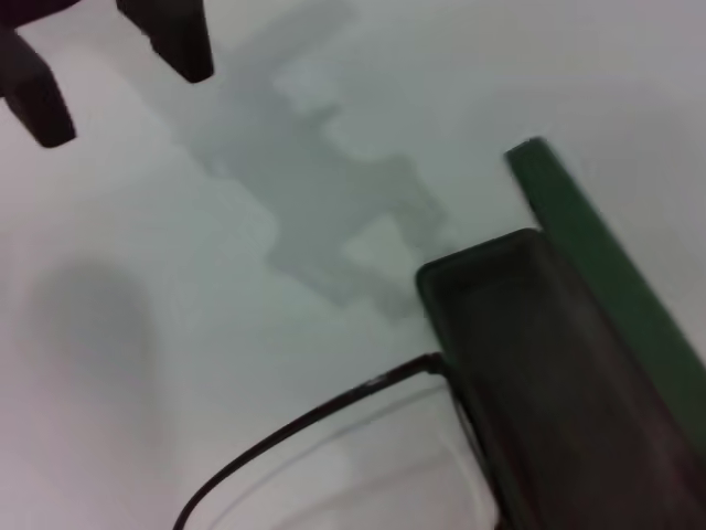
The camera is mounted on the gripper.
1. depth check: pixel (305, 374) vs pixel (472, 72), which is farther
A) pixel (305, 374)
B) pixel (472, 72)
B)
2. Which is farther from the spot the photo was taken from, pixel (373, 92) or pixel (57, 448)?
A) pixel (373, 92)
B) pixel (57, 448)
A)
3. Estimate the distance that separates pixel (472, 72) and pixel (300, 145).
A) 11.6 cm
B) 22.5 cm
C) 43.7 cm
A)
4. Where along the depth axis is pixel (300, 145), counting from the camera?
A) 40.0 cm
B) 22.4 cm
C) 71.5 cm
A)
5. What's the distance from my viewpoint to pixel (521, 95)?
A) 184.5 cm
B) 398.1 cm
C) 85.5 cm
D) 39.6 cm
D)
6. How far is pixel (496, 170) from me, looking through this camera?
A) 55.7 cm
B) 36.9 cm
B)
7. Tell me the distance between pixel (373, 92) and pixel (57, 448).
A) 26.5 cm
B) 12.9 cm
A)
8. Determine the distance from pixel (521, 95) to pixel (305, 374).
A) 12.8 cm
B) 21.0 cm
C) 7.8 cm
B)
